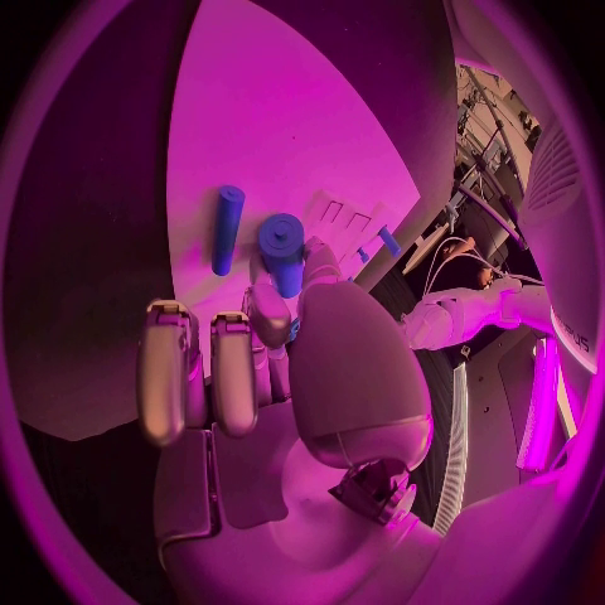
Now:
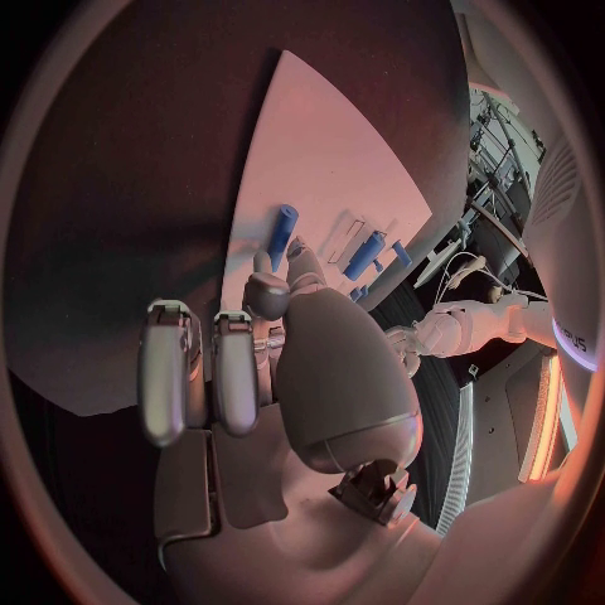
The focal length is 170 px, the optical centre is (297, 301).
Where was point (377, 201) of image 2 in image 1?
[358, 180]
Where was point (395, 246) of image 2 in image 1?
[381, 232]
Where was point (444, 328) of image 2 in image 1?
[434, 320]
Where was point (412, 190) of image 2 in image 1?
[399, 169]
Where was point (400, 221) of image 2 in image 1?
[385, 204]
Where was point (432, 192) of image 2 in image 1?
[421, 172]
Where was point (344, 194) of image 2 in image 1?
[315, 173]
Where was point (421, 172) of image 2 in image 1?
[408, 148]
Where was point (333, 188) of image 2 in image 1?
[299, 165]
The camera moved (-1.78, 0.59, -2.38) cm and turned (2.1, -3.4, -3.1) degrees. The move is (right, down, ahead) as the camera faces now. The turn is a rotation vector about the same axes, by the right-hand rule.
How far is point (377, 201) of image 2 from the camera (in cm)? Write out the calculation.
Match in image 1: (358, 180)
Lens distortion: too large to triangulate
Depth by eye ≈ 16.3 cm
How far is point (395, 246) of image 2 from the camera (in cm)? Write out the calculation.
Match in image 1: (381, 232)
Lens distortion: too large to triangulate
Depth by eye ≈ 26.3 cm
